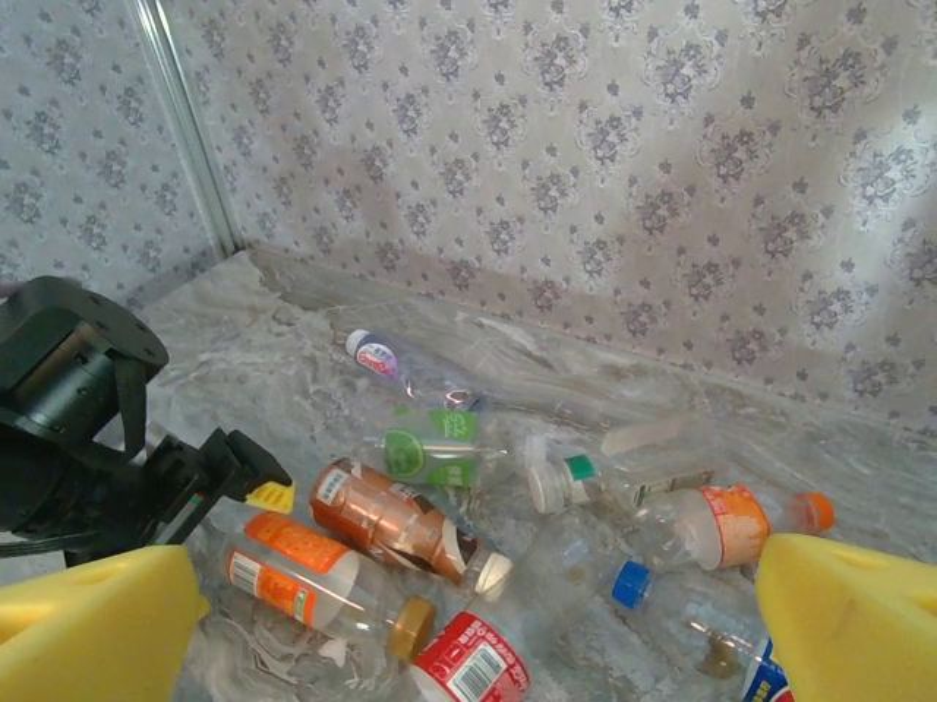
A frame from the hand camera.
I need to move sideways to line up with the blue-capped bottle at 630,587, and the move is 10.9 centimetres right.
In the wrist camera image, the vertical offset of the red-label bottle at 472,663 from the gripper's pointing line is 23.8 centimetres down.
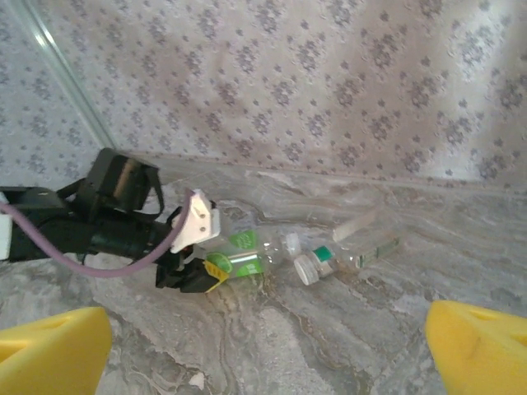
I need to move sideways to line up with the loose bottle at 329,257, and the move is 8.9 centimetres right.
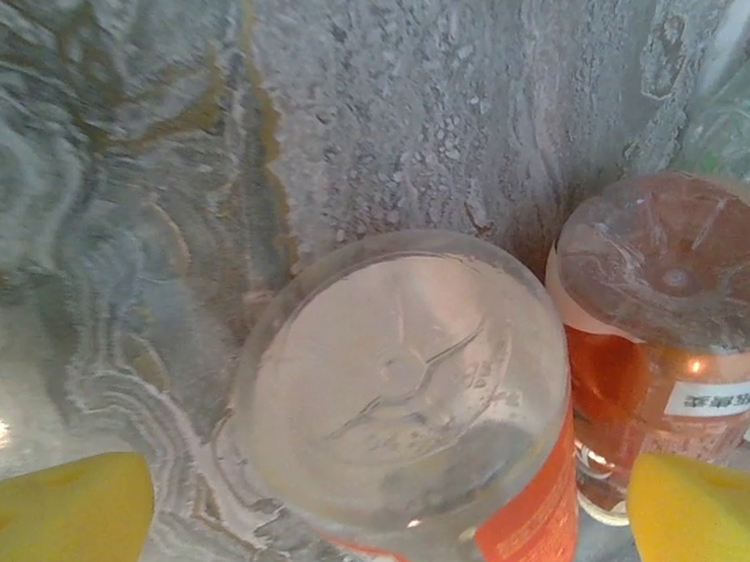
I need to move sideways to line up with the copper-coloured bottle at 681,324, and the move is 5.9 centimetres right.
